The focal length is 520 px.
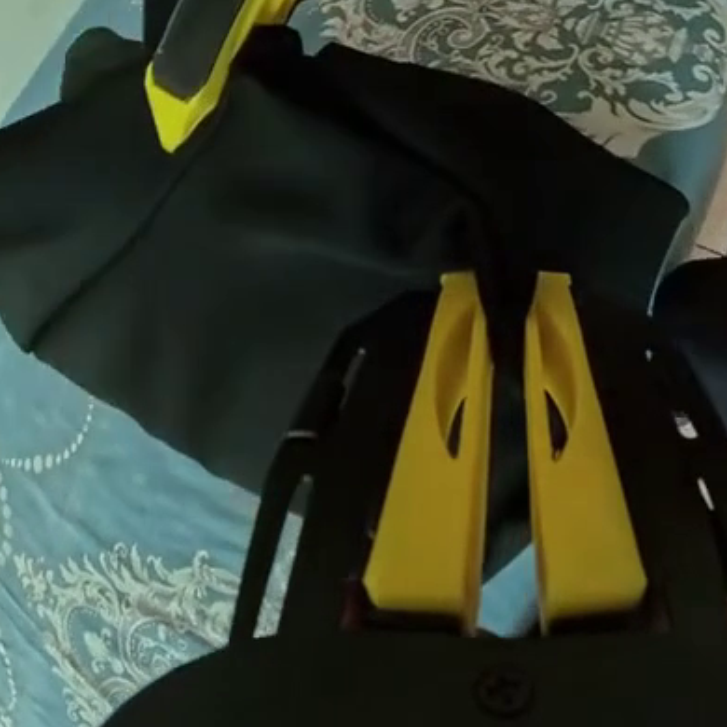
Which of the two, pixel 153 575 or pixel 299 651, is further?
pixel 153 575

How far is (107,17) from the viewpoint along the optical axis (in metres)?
0.733

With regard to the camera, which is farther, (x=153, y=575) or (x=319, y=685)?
(x=153, y=575)

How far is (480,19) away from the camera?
1.554 feet

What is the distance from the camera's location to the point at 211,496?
19.86 inches

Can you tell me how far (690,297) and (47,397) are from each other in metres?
0.708

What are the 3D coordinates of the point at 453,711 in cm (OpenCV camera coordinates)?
(0.7, 3.8, 5.0)

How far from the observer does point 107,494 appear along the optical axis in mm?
558

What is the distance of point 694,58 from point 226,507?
622 millimetres

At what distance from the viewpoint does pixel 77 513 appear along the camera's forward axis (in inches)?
22.56

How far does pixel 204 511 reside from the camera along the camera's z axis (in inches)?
19.92

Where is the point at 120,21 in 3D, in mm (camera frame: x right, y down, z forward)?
(-434, -526, 712)

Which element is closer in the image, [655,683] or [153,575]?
[655,683]

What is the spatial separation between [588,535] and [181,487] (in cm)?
51.2

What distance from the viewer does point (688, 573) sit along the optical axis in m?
0.058

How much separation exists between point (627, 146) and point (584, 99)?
6.5 cm

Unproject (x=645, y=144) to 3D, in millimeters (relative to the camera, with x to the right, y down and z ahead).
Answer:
(239, -190, 380)

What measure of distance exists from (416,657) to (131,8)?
976 millimetres

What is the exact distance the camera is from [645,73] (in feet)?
1.265

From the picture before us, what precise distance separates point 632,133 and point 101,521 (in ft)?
2.214

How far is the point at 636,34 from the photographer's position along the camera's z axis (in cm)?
39.4
